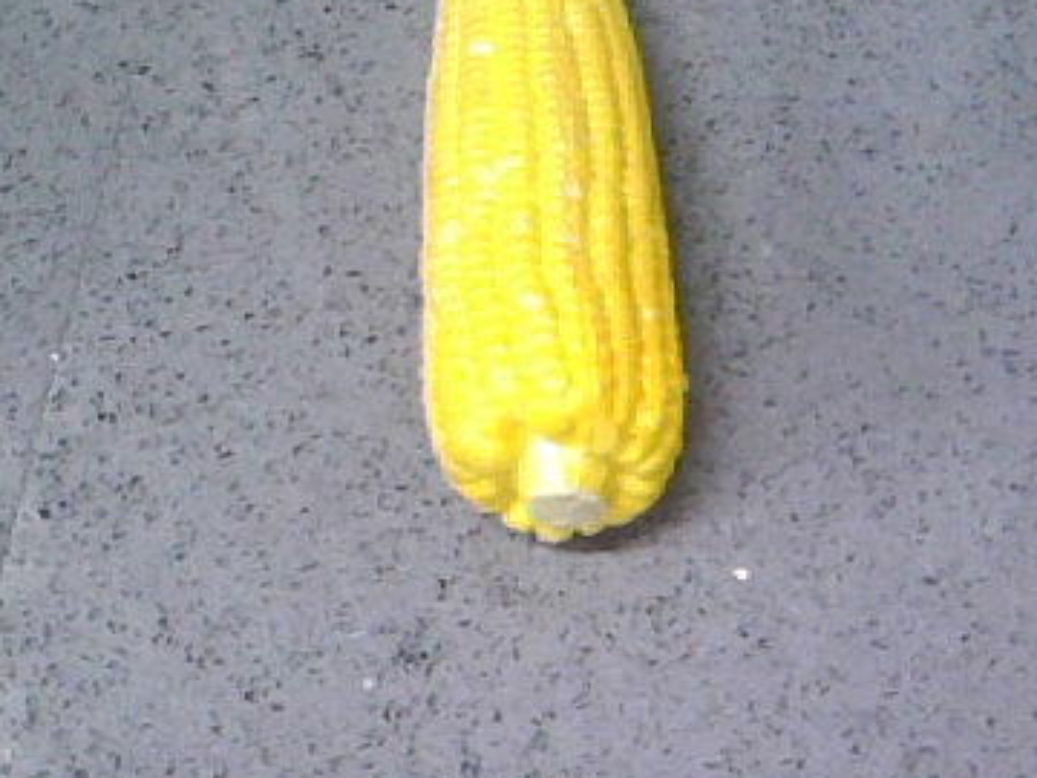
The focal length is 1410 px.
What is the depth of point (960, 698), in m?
0.276
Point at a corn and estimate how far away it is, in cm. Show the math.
Pixel: (554, 364)
Opposite edges: (424, 220), (663, 216)
Apparent size = √((663 - 424)² + (220 - 216)²) = 239 px
Physical size ≈ 4.7 cm
Distance = focal length · physical size / apparent size = 1410 · 4.7 / 239 = 27.7 cm
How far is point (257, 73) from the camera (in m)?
0.348
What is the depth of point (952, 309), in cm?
31.8
